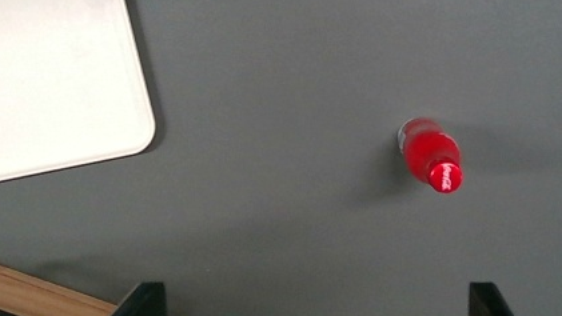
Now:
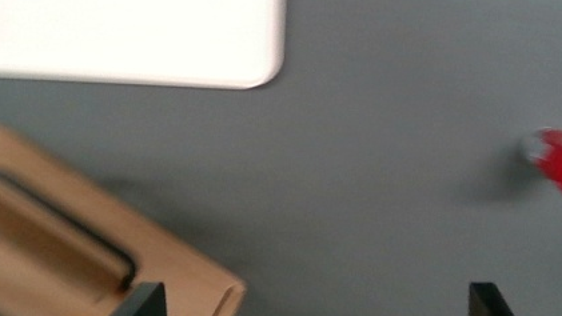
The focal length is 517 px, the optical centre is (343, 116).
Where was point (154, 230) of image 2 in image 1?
[90, 301]
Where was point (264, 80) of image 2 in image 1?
[151, 140]
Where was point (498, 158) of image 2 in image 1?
[377, 157]
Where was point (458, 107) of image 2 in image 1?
[327, 121]
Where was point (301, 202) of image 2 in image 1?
[213, 243]
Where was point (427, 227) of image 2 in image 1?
[333, 236]
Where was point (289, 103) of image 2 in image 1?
[176, 157]
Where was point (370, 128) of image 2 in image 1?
[254, 161]
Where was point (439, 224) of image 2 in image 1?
[343, 231]
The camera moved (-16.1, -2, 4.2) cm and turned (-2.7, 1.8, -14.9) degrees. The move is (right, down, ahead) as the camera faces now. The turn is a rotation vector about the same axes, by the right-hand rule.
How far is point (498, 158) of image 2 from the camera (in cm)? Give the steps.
Same point in image 1: (377, 157)
Lens distortion: small
Corrected for the turn = (377, 157) rotated by (2.7, -1.8, 14.9) degrees = (352, 138)
Shift in x = 352 - 498 = -146 px
Pixels from centre = 352 - 343 = 9 px
Depth = (focal length × move right - pixels from centre × move ahead) / shift = (517 × (-16.1) - 9 × 4.2) / (-146) = (-8323.7 - 37.8) / (-146) = -8361.5 / (-146) = 57.3 cm
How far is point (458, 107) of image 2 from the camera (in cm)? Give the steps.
Same point in image 1: (327, 121)
Lens distortion: small
Corrected for the turn = (327, 121) rotated by (2.7, -1.8, 14.9) degrees = (313, 90)
Shift in x = 313 - 458 = -145 px
Pixels from centre = 313 - 343 = -30 px
Depth = (focal length × move right - pixels from centre × move ahead) / shift = (517 × (-16.1) - (-30) × 4.2) / (-145) = (-8323.7 - (-126)) / (-145) = -8197.7 / (-145) = 56.5 cm
